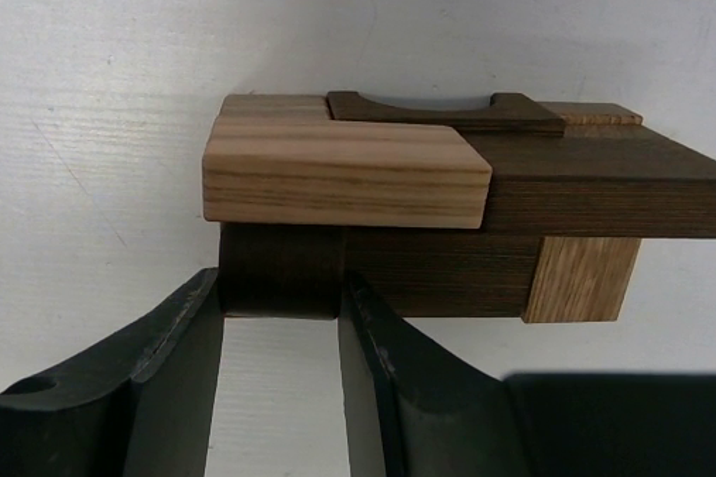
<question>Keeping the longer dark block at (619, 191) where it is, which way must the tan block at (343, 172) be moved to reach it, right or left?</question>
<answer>right</answer>
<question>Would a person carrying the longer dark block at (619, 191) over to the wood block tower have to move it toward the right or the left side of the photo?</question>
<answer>left</answer>
